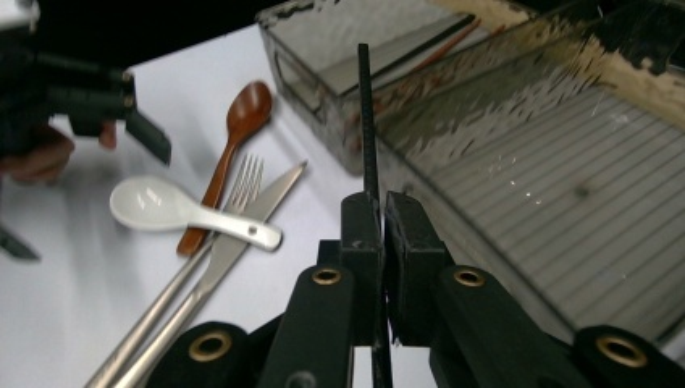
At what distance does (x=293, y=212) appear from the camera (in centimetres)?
26.5

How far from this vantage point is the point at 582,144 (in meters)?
0.276

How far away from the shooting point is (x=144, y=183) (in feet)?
0.884

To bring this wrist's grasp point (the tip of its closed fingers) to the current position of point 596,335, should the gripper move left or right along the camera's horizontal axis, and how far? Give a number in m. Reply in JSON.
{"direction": "right", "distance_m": 0.033}

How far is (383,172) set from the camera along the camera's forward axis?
21.4cm

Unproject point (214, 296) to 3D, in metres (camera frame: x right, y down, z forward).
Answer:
(-0.084, 0.067, 0.229)

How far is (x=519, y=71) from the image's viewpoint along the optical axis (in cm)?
24.3

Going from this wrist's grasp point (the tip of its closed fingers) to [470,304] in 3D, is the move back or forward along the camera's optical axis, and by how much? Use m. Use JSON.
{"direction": "back", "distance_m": 0.051}

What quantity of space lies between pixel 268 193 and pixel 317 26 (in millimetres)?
180

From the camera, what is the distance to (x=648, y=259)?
0.214 meters

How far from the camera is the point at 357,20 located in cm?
35.8

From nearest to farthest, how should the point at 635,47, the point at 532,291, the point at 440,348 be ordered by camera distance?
the point at 440,348
the point at 532,291
the point at 635,47

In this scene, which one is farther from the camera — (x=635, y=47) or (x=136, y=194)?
(x=635, y=47)

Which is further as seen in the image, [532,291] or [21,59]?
[21,59]

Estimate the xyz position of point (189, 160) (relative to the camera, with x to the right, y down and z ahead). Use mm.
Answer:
(-135, -29, 310)

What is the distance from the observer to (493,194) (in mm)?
255

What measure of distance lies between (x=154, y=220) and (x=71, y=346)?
91 mm

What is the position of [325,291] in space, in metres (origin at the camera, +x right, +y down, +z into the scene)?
(-0.003, 0.018, 0.065)

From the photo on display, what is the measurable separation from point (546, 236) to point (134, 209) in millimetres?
291

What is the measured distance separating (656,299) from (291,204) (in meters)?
0.235

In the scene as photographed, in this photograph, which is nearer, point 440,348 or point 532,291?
point 440,348

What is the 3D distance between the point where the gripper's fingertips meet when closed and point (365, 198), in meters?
0.016

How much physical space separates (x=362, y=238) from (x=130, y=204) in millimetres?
245

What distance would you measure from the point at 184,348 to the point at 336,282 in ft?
0.091

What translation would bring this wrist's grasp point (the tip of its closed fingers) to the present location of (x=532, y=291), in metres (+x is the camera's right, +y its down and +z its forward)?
(0.065, 0.032, 0.023)

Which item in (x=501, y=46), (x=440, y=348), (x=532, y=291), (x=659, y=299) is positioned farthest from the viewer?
(x=501, y=46)

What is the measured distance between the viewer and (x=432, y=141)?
24.3 centimetres
